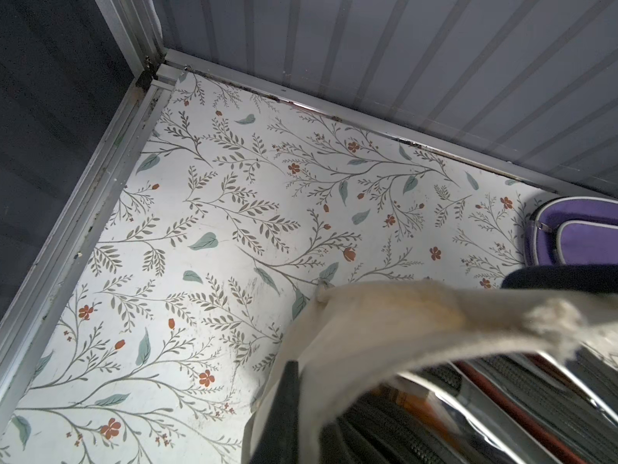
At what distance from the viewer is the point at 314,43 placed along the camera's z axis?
33.8cm

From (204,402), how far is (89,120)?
14.07 inches

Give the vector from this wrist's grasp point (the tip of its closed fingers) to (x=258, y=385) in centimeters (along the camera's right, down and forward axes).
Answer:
(-4.9, 9.9, 17.3)

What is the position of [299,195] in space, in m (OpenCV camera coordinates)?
(-0.012, -0.045, 0.338)

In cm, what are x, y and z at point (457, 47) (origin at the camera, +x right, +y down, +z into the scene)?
(17.2, -20.0, 30.8)

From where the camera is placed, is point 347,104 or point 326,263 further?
point 347,104

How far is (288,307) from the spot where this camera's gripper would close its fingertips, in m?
0.204

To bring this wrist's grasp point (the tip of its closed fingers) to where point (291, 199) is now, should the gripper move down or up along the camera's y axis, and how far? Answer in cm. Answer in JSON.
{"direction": "up", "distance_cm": 8.9}

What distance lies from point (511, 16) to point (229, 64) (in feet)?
1.158

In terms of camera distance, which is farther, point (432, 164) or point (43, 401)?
point (432, 164)

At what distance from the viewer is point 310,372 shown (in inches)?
3.39

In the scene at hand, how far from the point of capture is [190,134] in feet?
1.096

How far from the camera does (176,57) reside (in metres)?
0.389

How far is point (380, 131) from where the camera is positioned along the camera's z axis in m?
0.400

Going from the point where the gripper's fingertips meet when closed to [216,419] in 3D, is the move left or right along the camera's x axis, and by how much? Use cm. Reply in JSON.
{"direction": "left", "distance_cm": 8.8}

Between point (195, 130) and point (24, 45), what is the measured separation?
165 millimetres

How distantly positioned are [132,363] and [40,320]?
11.9cm

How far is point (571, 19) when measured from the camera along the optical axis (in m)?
0.265

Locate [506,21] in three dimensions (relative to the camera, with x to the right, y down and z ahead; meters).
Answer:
(0.204, -0.204, 0.277)

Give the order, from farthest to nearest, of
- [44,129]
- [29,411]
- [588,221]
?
[588,221]
[44,129]
[29,411]

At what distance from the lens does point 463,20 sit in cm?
28.3

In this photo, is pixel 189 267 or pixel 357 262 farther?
pixel 357 262

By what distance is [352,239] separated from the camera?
334 mm

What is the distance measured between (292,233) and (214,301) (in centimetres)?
11.5

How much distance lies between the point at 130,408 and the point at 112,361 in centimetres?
4.6

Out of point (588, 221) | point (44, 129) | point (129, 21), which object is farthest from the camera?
point (588, 221)

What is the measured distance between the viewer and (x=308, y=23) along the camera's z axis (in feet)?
1.052
